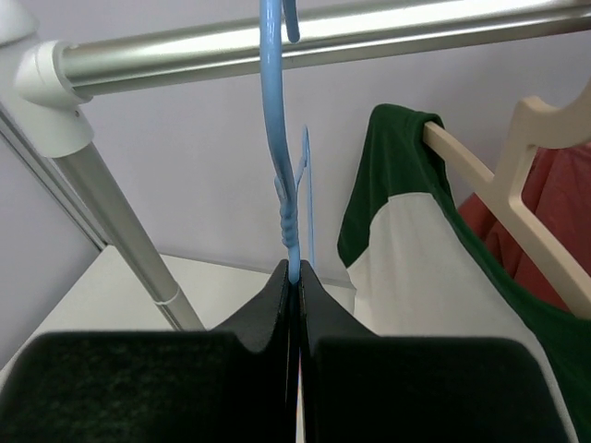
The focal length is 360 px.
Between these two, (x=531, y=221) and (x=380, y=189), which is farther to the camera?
(x=380, y=189)

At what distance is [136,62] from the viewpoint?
0.136 m

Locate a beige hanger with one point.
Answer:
(518, 175)

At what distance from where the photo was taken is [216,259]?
791mm

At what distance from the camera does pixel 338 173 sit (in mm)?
523

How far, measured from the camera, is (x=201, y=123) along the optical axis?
0.528 m

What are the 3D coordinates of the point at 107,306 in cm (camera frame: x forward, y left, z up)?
(75.5, 40.5, -17.5)

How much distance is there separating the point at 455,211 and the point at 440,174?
39 millimetres

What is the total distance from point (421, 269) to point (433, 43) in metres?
0.235

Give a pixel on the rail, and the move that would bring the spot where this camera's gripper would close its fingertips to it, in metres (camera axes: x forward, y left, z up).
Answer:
(305,39), offset (-0.021, -0.003, 0.083)

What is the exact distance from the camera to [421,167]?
0.896ft

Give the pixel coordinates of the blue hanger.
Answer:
[283, 156]

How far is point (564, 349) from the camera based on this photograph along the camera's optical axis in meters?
0.157

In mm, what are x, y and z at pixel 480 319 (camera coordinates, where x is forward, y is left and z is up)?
(241, -121, -64)

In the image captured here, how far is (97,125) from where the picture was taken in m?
0.600

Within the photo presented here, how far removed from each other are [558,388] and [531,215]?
8.5cm

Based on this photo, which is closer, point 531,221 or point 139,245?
point 531,221

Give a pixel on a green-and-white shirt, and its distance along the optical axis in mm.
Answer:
[416,249], 330 mm

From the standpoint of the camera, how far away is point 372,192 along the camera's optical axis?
0.406 meters

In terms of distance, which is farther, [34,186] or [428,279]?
[34,186]

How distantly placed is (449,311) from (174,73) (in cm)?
26.0
